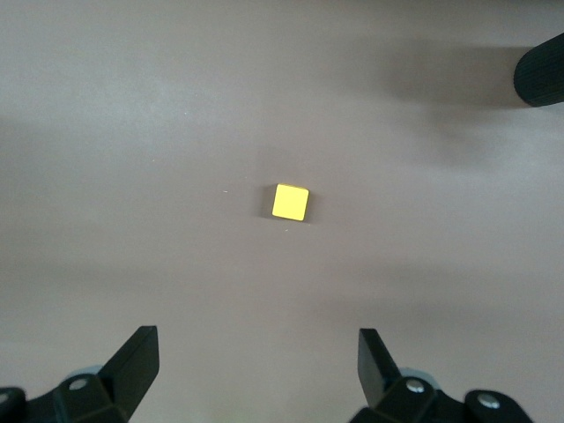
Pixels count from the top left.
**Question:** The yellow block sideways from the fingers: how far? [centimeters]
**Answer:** right: 2.5

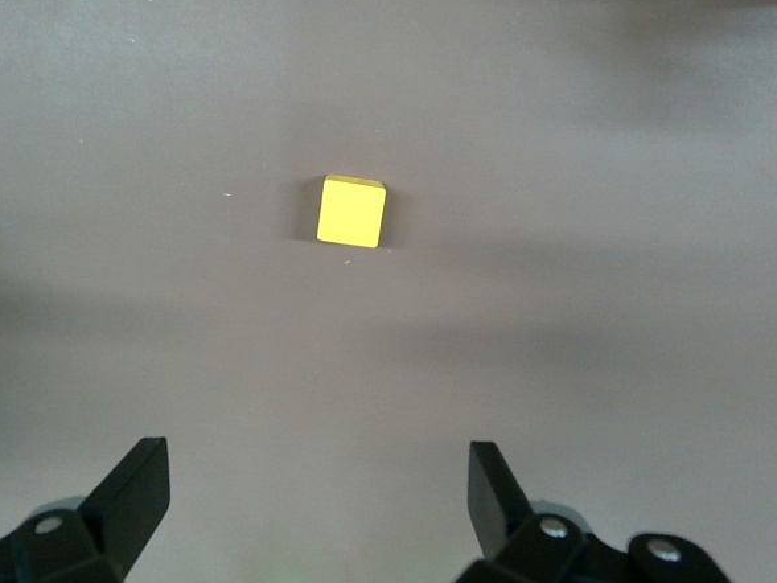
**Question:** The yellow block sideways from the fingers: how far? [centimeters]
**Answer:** right: 0.9

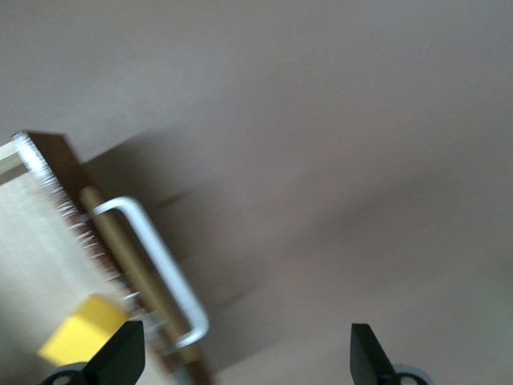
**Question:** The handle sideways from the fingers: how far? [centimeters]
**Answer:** left: 12.6

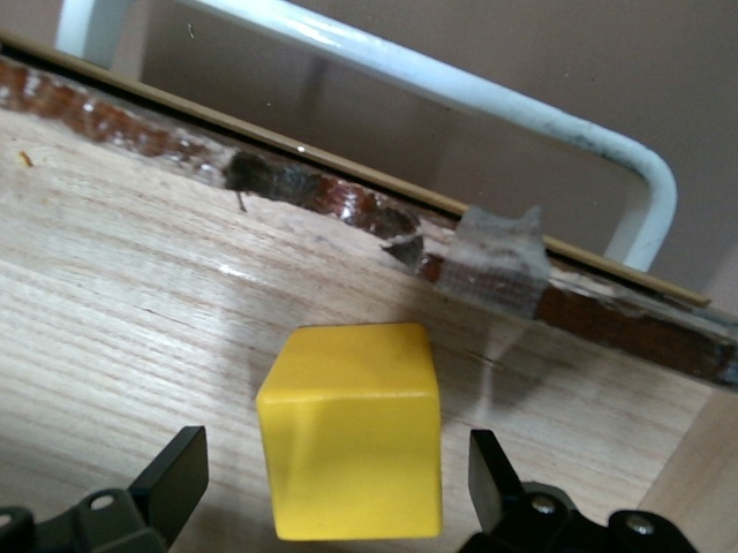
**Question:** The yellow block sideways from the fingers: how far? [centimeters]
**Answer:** right: 0.5

